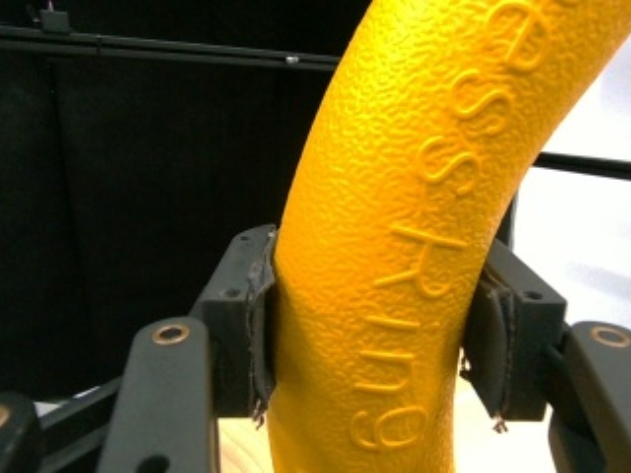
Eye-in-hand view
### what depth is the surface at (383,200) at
The camera is 6.8 centimetres from the surface at (383,200).

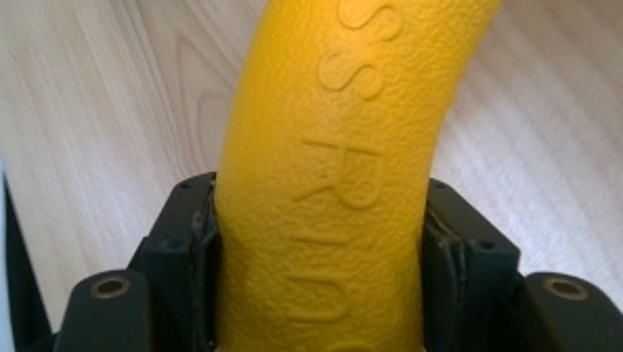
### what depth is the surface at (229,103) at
The camera is 18.0 centimetres from the surface at (229,103).

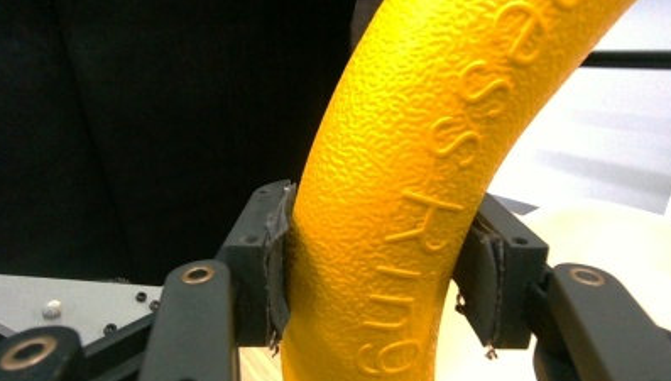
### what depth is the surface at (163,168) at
The camera is 102.6 centimetres from the surface at (163,168).

